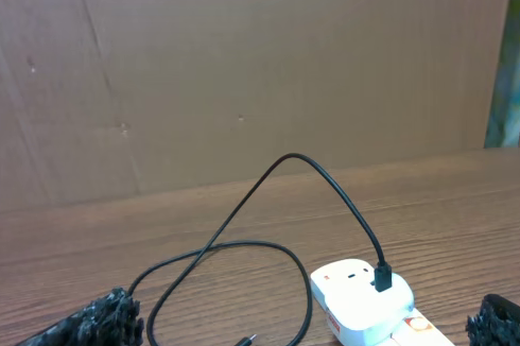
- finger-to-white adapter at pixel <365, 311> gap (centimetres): 18.6
